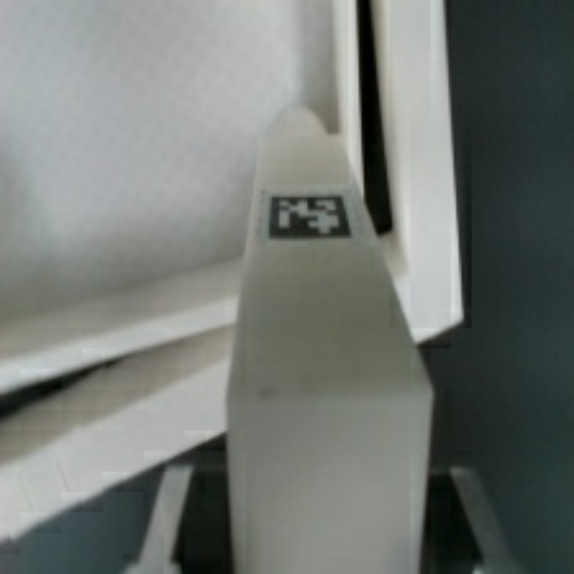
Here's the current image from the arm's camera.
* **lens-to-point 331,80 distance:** 7.0 inches
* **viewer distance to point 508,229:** 7.6 inches
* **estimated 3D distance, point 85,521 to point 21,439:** 2.0 inches
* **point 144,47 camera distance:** 6.8 inches
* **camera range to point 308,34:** 6.8 inches
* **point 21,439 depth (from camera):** 7.8 inches
